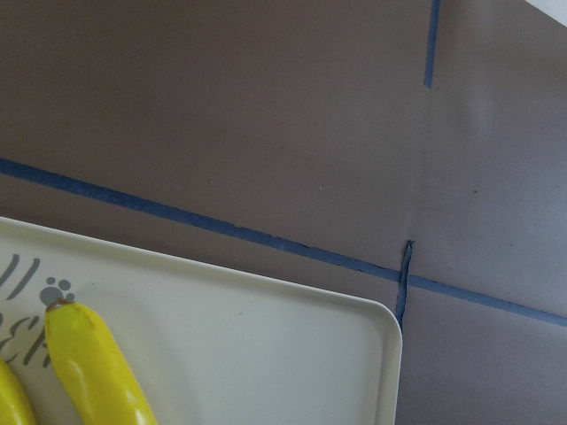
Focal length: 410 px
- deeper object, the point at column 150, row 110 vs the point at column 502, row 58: The point at column 502, row 58
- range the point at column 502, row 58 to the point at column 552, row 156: 13.3 cm
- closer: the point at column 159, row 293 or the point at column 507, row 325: The point at column 159, row 293
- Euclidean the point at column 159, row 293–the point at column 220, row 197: 8.5 cm
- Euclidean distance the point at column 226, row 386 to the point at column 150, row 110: 21.4 cm
